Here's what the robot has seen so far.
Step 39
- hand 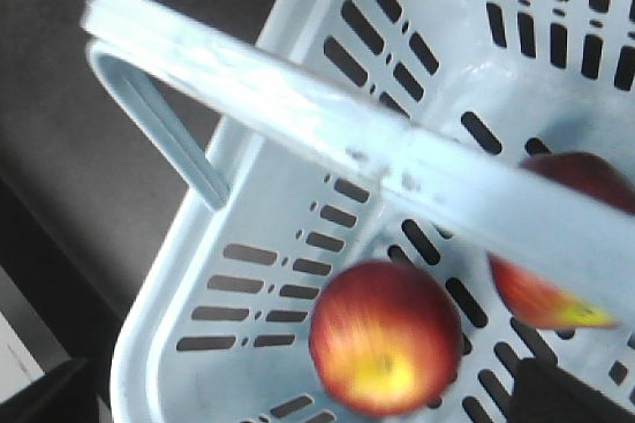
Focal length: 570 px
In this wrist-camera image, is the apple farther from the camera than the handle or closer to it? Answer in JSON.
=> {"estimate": "farther"}
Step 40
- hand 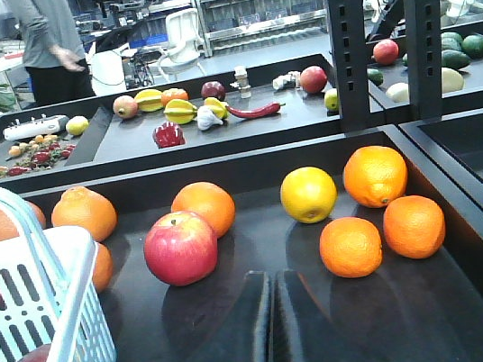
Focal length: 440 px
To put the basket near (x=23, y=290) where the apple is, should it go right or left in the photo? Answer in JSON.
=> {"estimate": "right"}
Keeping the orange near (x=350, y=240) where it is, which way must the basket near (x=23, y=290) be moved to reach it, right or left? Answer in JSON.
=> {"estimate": "right"}
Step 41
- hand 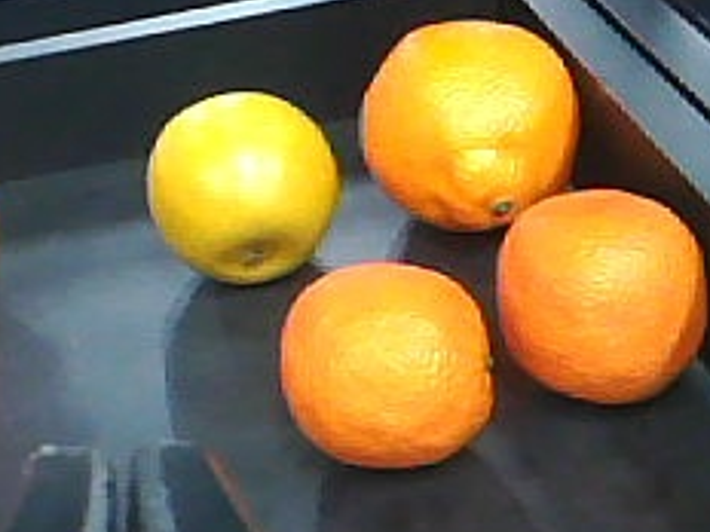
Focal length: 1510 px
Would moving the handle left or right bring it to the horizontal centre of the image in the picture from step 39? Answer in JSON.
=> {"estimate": "left"}
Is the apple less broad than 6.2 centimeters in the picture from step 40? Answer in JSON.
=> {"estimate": false}
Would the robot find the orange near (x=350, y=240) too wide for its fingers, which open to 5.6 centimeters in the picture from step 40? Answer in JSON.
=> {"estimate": true}
